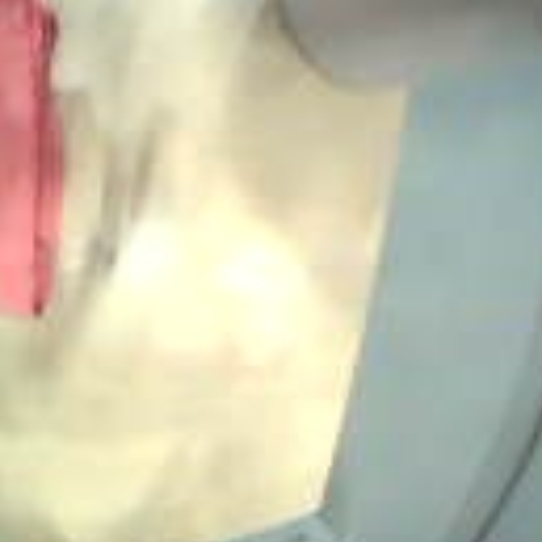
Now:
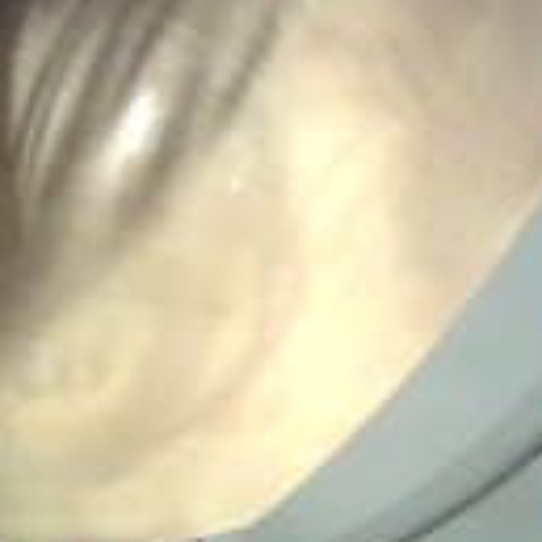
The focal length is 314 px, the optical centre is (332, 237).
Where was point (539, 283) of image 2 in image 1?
[492, 266]
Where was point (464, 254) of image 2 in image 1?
[341, 263]
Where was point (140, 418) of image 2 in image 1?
[218, 365]
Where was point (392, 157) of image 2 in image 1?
[276, 239]
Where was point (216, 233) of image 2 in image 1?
[229, 278]
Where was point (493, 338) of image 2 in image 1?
[477, 323]
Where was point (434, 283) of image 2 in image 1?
[332, 280]
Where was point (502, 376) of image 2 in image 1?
[496, 350]
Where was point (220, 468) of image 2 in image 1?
[265, 413]
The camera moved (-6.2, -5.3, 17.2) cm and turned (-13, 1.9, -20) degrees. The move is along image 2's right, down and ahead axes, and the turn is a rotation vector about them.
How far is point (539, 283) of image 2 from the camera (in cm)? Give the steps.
Match in image 1: (492, 266)
Lens distortion: too large to triangulate
Depth ~ 51.5 cm
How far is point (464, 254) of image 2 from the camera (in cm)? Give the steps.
Match in image 1: (341, 263)
Lens distortion: too large to triangulate
Depth ~ 14.5 cm
